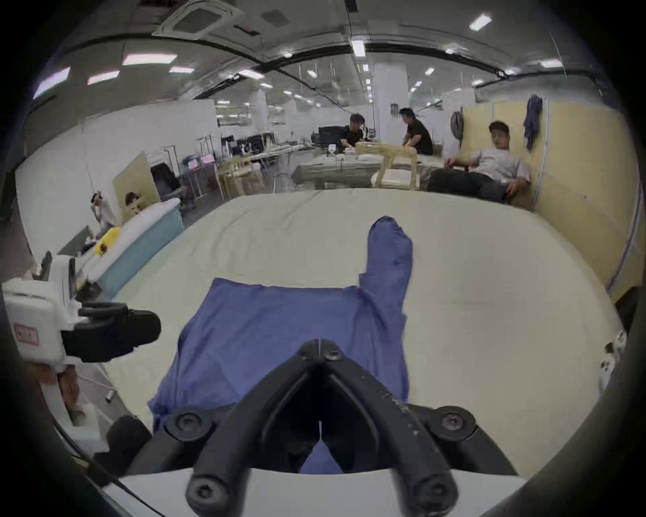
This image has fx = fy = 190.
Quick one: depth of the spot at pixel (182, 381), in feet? 0.8 ft
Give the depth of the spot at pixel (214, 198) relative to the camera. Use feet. 11.7 ft
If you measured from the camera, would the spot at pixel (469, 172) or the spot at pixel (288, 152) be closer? The spot at pixel (469, 172)
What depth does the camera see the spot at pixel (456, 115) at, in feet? 6.1 ft
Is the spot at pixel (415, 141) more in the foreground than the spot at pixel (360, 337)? No
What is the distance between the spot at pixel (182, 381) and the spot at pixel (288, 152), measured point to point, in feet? 6.3 ft
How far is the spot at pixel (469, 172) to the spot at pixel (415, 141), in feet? 5.2 ft
